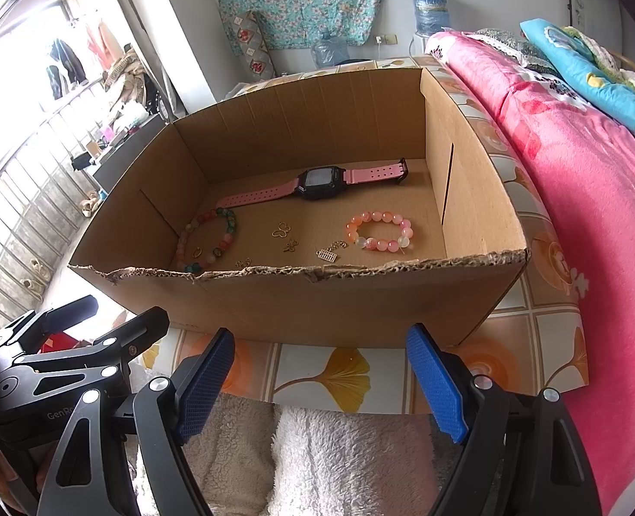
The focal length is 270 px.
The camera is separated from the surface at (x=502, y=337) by 15.4 centimeters.
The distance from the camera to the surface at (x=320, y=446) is 16.8 centimeters.
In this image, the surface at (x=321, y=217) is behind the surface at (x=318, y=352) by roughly 7.4 centimeters.
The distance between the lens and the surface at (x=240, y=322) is 16.4 centimeters.
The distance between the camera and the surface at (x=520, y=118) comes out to 28.1 centimeters.
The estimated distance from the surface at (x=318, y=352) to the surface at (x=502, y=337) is 13.9 centimeters.
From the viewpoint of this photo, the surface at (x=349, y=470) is 15.2 centimeters away.
